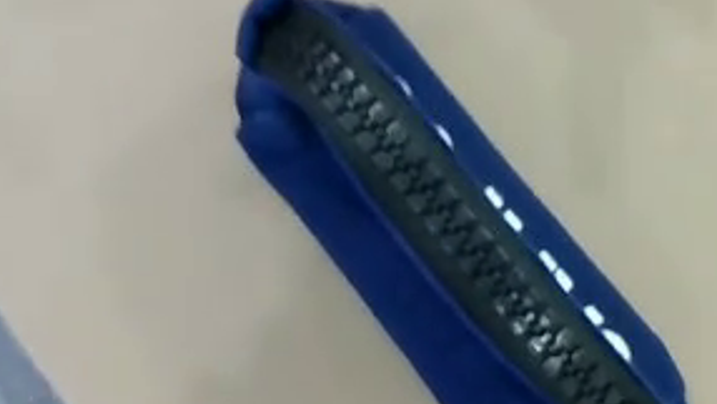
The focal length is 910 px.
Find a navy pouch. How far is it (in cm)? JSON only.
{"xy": [535, 355], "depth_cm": 26.6}
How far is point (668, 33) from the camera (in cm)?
36.1
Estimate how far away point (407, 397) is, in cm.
36.3
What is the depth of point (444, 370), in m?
0.344
